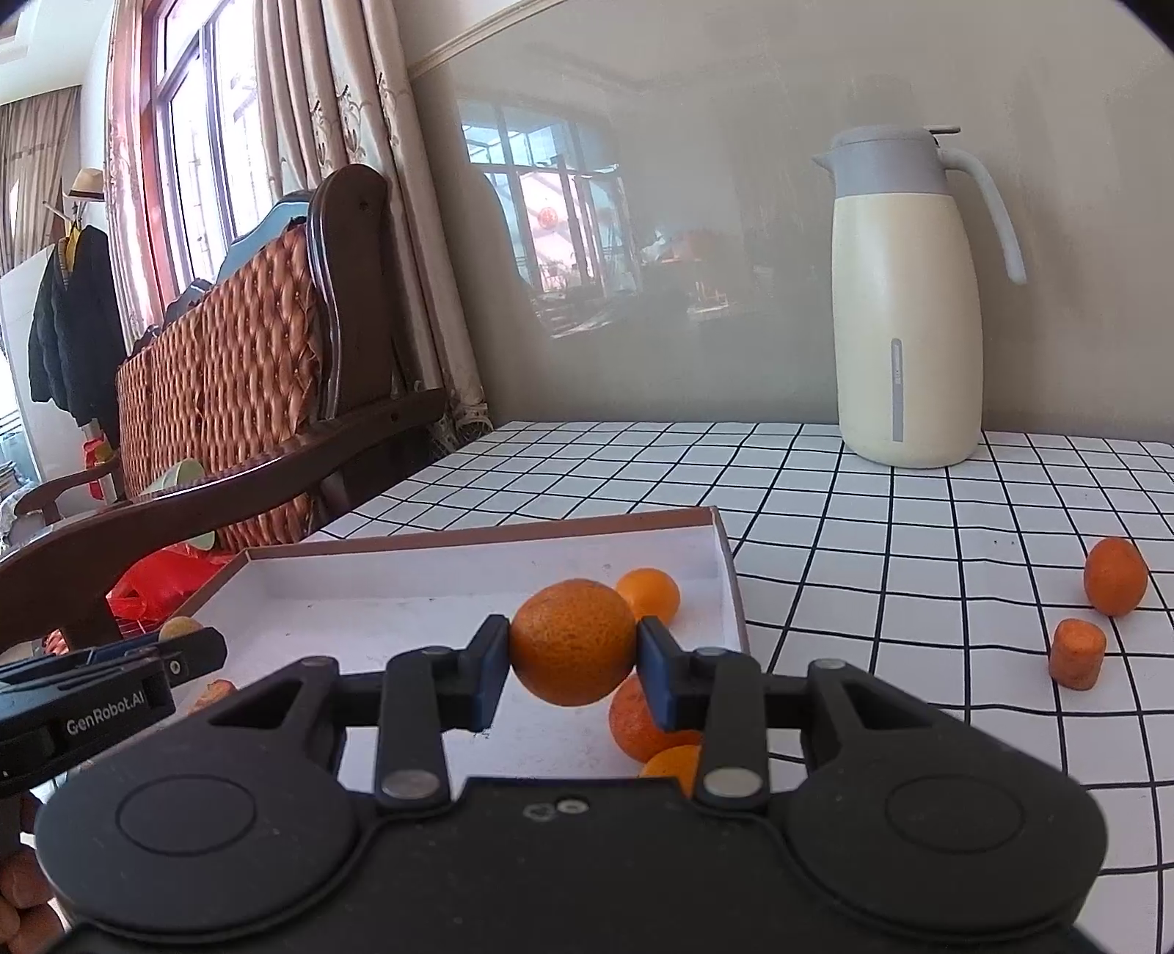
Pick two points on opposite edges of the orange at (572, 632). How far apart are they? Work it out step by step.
Real size ≈ 3.1 cm
Edges: (572, 580), (572, 706)
Apparent size = 706 - 580 = 126 px
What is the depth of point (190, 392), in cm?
92.5
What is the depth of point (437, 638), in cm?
29.8
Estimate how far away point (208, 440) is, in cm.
86.4
